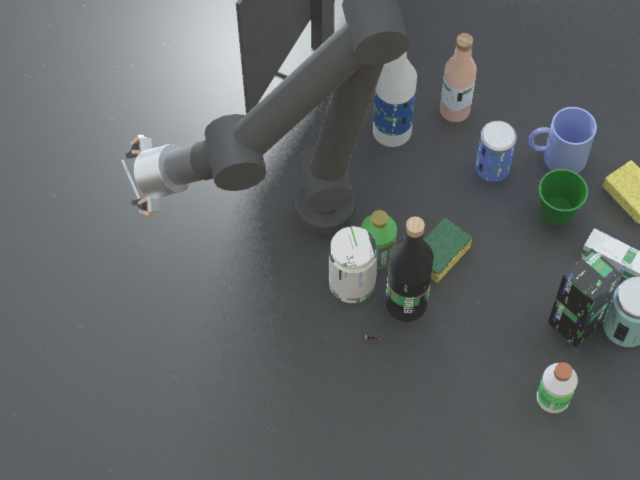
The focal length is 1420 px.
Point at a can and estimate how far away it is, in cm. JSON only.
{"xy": [495, 151], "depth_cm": 262.8}
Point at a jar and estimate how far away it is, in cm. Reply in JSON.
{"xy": [352, 264], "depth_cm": 248.2}
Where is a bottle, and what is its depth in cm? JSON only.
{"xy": [409, 274], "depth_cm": 242.6}
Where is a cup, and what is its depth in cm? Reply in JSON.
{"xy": [561, 196], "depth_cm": 270.5}
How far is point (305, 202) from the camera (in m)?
2.670
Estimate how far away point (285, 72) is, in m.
2.839
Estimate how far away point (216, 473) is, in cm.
246.0
